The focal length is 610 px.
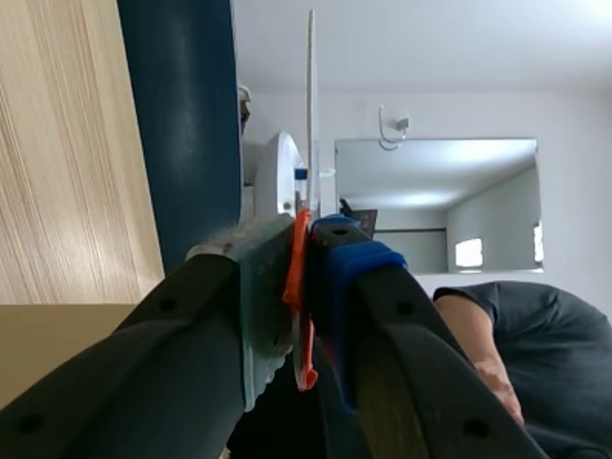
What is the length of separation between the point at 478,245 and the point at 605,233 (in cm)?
68.0

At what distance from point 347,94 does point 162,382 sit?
276.9 cm

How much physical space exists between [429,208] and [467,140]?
566 millimetres

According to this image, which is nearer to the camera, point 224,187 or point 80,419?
point 80,419

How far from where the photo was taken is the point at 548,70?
2423mm

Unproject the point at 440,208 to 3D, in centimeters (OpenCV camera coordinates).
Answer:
(71.2, -11.0, 315.1)

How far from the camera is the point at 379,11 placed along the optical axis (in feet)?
6.587

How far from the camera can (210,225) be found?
63.9cm

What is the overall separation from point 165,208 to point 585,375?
0.838m

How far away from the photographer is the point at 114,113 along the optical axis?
18.96 inches

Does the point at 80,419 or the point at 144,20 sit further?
the point at 144,20

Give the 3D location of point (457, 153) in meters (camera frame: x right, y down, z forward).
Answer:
(0.704, -0.355, 2.754)

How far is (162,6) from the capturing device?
1.754 feet

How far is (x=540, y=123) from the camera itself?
265.9 centimetres

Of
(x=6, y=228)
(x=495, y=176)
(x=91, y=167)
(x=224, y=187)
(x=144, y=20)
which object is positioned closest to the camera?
(x=6, y=228)

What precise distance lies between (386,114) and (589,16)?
3.312ft

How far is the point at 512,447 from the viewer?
0.061m

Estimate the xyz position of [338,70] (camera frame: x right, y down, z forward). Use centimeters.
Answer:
(13.8, -67.0, 252.4)

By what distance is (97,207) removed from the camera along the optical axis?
0.447 meters

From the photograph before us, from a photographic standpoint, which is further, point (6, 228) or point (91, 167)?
point (91, 167)

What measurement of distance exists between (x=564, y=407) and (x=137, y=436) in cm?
111.7

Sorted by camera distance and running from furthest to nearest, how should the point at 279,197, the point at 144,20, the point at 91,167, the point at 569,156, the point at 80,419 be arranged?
the point at 569,156, the point at 279,197, the point at 144,20, the point at 91,167, the point at 80,419

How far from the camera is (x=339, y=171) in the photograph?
2974 millimetres
